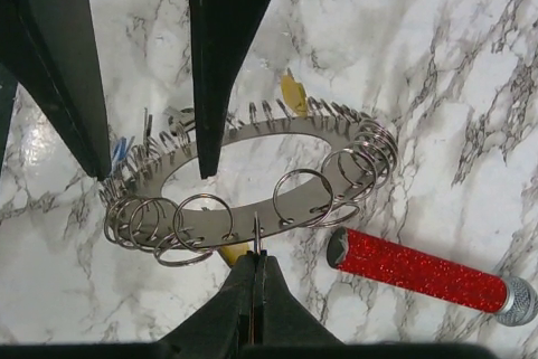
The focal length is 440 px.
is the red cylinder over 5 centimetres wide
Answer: no
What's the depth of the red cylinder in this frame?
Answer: ~38 centimetres
